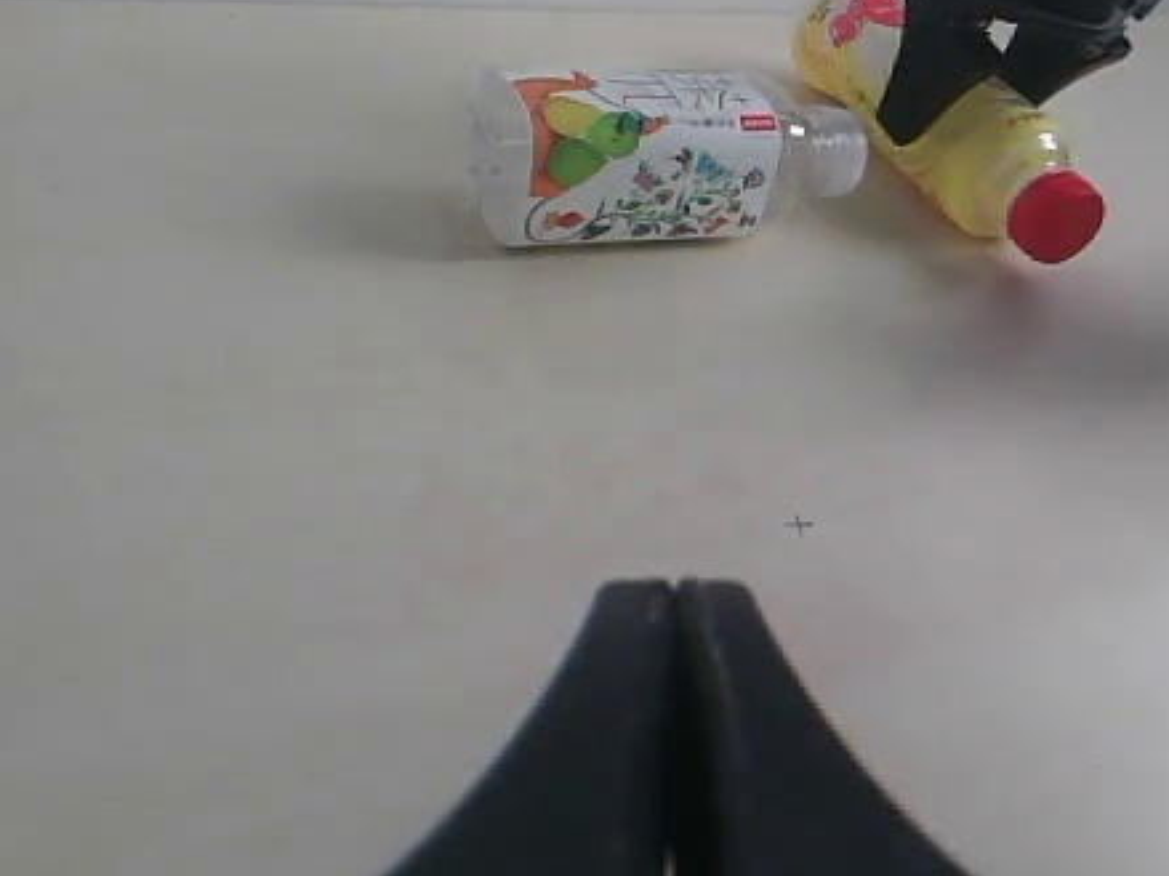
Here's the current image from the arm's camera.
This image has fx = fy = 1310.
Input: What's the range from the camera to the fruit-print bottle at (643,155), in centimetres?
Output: Roughly 52.7 centimetres from the viewpoint.
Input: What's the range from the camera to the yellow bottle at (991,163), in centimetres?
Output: Roughly 59.9 centimetres from the viewpoint.
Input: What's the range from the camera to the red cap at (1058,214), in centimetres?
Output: Roughly 58.8 centimetres from the viewpoint.
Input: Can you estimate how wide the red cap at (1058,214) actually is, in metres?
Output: About 0.041 metres across.
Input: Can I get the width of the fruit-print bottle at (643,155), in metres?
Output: About 0.072 metres, judging by the image.
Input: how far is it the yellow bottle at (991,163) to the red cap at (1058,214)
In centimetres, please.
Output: I'd say 3.8 centimetres.
